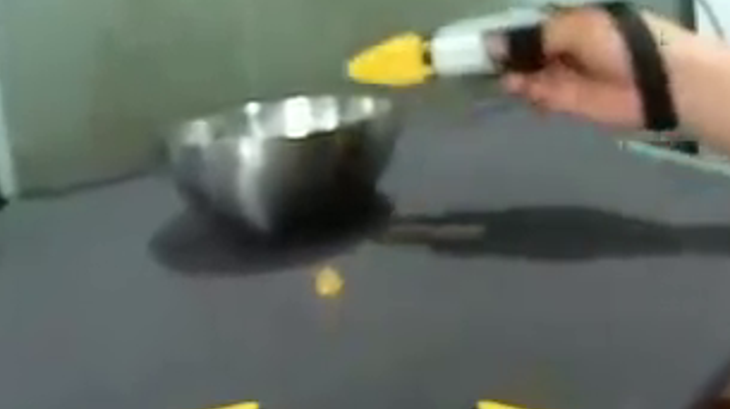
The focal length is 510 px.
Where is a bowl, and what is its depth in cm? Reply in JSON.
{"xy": [283, 156], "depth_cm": 31.5}
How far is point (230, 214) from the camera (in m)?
0.345
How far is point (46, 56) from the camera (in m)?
0.629
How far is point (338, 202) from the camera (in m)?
0.363
